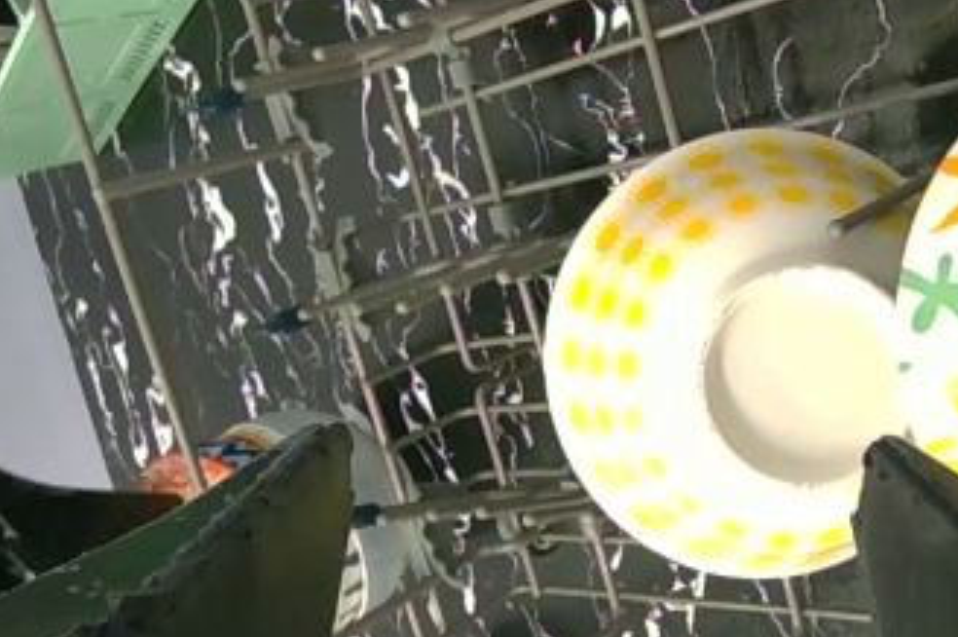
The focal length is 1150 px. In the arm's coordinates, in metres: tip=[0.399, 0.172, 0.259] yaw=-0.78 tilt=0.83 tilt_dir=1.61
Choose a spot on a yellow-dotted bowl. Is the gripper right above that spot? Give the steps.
Yellow-dotted bowl: at (722, 340)
Spot straight below the gripper: (945, 257)
Gap right in the image ~ -0.048 m
Gap up in the image ~ -0.028 m
Image right, in the arm's axes = (cos(yaw), sin(yaw)) = (cos(-0.78), sin(-0.78)) = (0.711, -0.703)
Image up, in the arm's axes = (-sin(yaw), cos(yaw)) = (0.703, 0.711)
Move = gap right * image right + gap up * image up = -0.048 * (0.711, -0.703) + (-0.028) * (0.703, 0.711) = (-0.054, 0.014) m
New position = tip + move = (0.399, 0.172) + (-0.054, 0.014) = (0.345, 0.186) m
Distance to move = sqrt((-0.054)**2 + 0.014**2) = 0.056 m
Lined up (within 0.02 m)? 0.056 >= 0.02, so no
